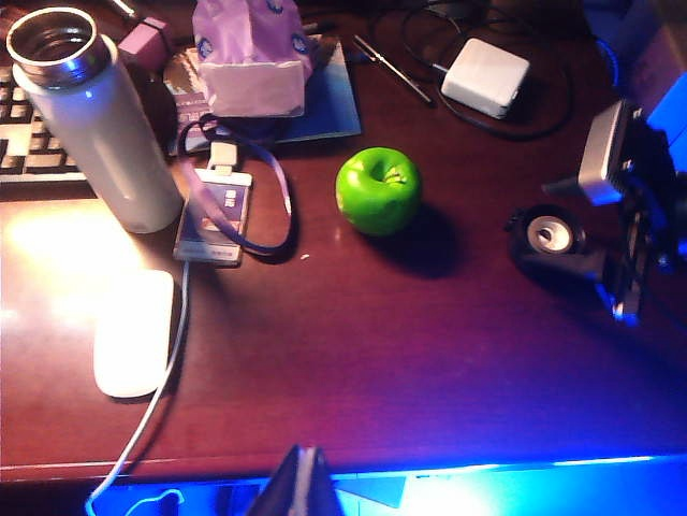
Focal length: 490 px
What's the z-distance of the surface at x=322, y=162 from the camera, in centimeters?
52.3 cm, roughly.
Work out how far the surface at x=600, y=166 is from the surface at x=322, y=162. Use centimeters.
Roughly 28.6 cm.
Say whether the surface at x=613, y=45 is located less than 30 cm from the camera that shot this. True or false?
False.
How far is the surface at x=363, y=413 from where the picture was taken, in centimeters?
Depth: 40.6 cm.
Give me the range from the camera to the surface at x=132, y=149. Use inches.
About 15.1 in from the camera.
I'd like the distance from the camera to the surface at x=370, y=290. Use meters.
Looks like 0.457 m.
